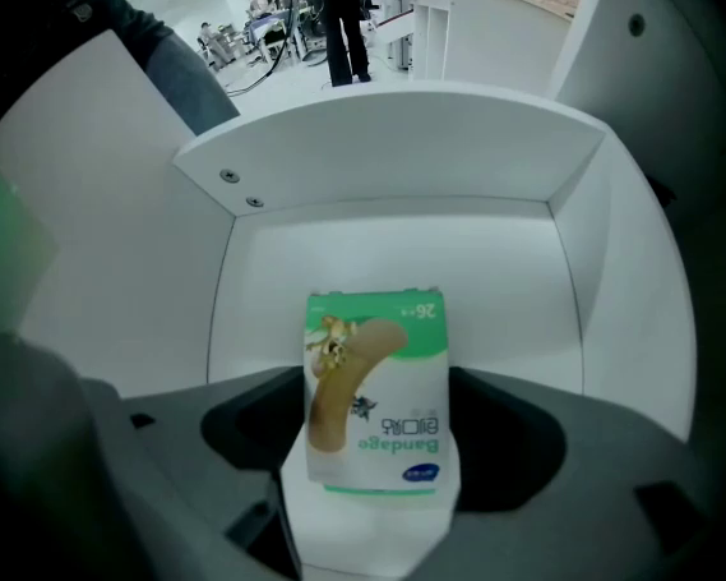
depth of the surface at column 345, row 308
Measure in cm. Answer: 9.2 centimetres.
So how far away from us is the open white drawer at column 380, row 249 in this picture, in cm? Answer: 12.4 centimetres.
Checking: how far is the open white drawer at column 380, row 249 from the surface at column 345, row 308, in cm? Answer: 5.1 centimetres.
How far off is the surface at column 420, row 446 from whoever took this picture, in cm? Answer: 7.3 centimetres.
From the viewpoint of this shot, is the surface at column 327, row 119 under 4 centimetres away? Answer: No.
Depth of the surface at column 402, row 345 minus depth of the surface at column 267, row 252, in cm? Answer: -5.5 centimetres.
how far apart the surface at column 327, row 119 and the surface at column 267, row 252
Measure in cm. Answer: 10.2 centimetres.
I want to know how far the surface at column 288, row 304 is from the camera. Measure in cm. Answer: 12.8 centimetres.
